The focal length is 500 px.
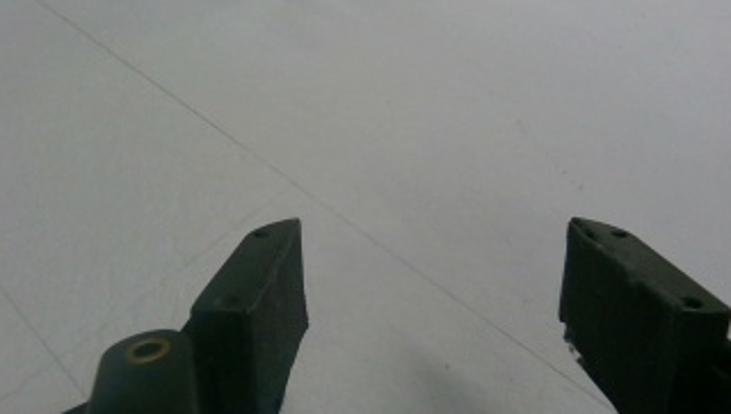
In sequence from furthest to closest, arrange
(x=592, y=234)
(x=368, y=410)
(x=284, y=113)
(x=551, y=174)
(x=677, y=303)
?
(x=284, y=113) → (x=551, y=174) → (x=368, y=410) → (x=592, y=234) → (x=677, y=303)

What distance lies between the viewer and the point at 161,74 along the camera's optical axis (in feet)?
0.758

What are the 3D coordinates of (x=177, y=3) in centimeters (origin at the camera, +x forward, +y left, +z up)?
(27.1, 9.9, 10.7)

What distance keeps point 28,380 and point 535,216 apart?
0.167 metres

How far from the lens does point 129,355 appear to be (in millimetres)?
68

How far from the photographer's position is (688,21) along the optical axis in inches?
10.32

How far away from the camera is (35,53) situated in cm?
24.1

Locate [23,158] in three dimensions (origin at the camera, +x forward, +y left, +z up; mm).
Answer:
(197, 131, 18)

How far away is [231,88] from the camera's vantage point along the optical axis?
0.737ft

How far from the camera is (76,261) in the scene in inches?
6.55

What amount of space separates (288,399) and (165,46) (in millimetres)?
184

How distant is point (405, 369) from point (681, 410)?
0.272 ft

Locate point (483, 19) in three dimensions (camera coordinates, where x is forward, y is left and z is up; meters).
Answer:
(0.262, -0.062, 0.098)

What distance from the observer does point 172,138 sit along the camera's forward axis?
20.4 cm

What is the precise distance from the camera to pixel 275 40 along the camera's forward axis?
0.249m

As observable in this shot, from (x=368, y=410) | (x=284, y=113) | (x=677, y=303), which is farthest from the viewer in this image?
(x=284, y=113)

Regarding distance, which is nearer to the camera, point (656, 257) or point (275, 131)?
point (656, 257)

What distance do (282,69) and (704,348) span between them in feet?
0.675

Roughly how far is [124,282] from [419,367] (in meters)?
0.097

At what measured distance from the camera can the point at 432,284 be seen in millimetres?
160

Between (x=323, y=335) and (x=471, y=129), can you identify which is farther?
(x=471, y=129)

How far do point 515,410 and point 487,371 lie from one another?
1.3cm

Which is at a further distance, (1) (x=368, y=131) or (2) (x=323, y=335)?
(1) (x=368, y=131)
